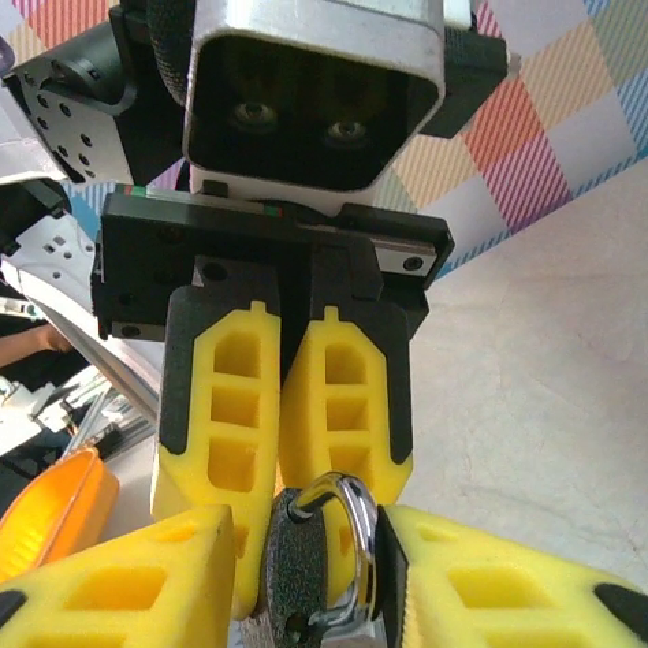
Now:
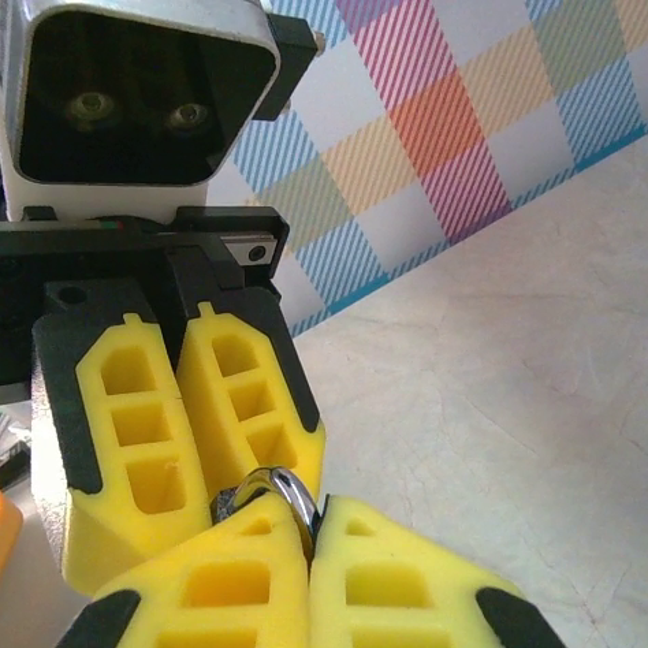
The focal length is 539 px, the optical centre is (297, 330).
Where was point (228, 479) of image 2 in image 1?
moved
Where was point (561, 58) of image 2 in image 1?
[621, 49]
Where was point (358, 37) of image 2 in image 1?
hidden
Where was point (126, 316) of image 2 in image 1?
moved
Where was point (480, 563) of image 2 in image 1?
[533, 506]
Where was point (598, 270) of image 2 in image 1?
out of view
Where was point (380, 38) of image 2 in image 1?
hidden
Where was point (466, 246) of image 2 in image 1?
[527, 234]
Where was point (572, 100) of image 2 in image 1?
[633, 90]
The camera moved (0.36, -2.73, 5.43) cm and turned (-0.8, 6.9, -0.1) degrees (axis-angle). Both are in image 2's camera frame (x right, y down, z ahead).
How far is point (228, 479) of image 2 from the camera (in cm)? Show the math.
In image 1: it moved, so can't triangulate
Depth by eye ≈ 11.7 cm
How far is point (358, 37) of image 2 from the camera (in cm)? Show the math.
In image 1: hidden, so can't triangulate
Depth by eye ≈ 55.6 cm
